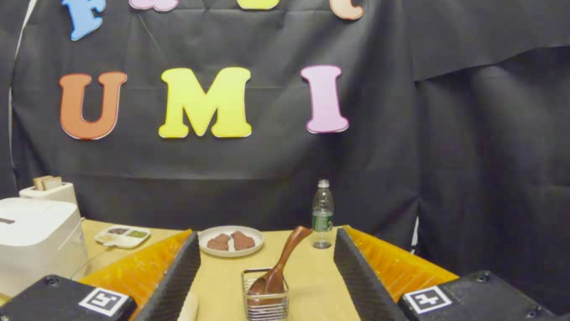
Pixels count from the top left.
What is the true 3D distance from the spot at column 375, row 130 to the spot at column 408, row 264 in meters? Answer: Approximately 1.009 m
I'm wondering how far the spot at column 435, row 54 is from the spot at column 290, row 104. Answer in meters. Answer: Approximately 0.646 m
Given the spot at column 375, row 130 and the spot at column 408, row 264, return the one closer to the camera. Answer: The spot at column 408, row 264
